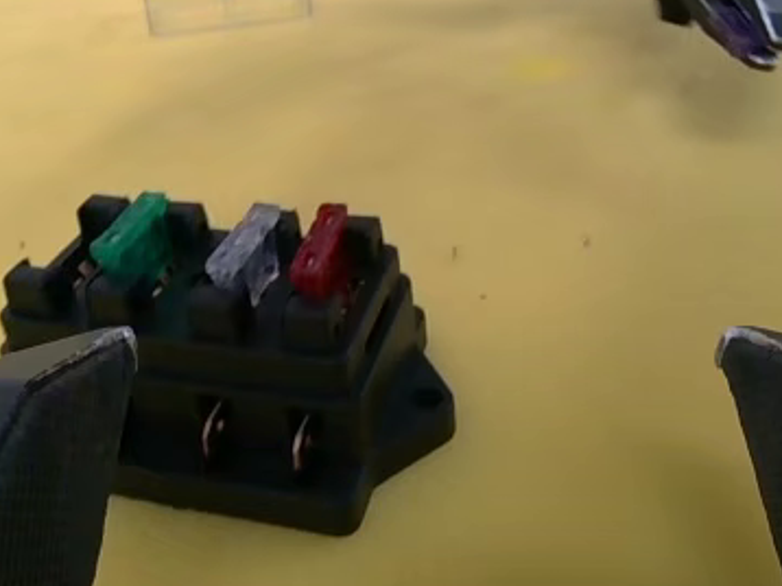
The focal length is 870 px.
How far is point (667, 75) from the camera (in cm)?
25.7
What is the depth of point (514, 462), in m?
0.138
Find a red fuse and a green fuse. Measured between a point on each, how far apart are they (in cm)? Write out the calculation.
Red fuse: at (320, 270), depth ≈ 12.9 cm
Green fuse: at (132, 252), depth ≈ 14.1 cm
Offset in the image plane ≈ 3.1 cm
Depth offset = 14.1 - 12.9 = 1.2 cm
Total distance = √(offset in the image plane² + depth offset²) = √(3.1² + 1.2²) = 3.3 cm
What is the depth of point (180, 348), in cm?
13.5
